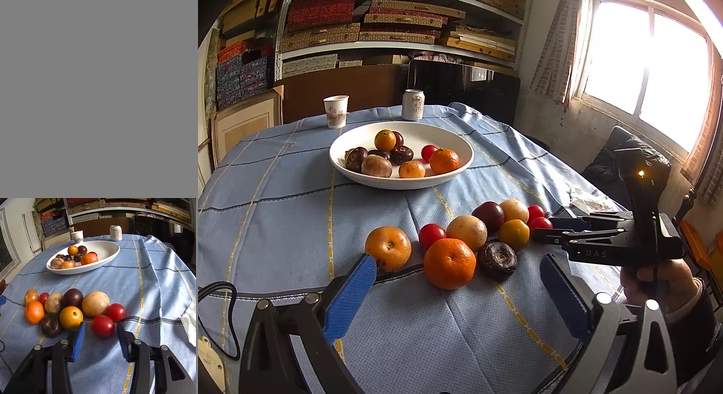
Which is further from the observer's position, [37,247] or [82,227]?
[37,247]

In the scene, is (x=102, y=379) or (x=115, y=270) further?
(x=115, y=270)

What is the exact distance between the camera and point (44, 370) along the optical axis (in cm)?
4.2

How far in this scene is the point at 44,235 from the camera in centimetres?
127.3

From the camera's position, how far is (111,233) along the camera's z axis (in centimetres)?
42.1

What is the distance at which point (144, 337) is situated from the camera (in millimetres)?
114

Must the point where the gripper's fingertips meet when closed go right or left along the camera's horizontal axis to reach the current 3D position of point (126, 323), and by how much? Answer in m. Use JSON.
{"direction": "right", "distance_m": 0.036}

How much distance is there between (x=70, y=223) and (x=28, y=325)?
151.2 centimetres

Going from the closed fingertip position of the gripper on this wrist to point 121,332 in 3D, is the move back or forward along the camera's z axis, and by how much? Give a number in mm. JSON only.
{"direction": "back", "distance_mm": 31}

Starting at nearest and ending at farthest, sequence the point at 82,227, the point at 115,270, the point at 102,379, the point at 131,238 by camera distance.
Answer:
the point at 102,379 → the point at 115,270 → the point at 131,238 → the point at 82,227

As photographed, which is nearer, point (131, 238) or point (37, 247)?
point (131, 238)

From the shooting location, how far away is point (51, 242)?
1235 millimetres

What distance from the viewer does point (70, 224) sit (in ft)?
3.530

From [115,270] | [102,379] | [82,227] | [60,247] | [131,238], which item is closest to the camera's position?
[102,379]

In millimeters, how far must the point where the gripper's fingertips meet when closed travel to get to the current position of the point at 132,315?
49

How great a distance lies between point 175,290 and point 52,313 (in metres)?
0.258

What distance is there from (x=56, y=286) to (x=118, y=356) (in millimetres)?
216

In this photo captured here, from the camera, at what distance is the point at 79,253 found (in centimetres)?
28.7

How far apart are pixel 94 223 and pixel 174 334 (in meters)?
1.432

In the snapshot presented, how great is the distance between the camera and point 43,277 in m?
0.283

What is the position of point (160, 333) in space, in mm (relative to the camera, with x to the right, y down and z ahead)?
(91, 53, 104)

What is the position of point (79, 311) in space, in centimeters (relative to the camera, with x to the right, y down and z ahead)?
(-2.7, 2.3, 13.4)

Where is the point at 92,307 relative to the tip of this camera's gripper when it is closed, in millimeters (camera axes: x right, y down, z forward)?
(-14, -25, 13)

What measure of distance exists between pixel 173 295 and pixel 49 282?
1.065 ft

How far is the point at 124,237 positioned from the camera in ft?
1.549

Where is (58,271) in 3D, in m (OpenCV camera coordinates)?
(-0.102, -0.063, 0.222)

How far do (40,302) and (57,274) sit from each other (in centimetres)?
13.7
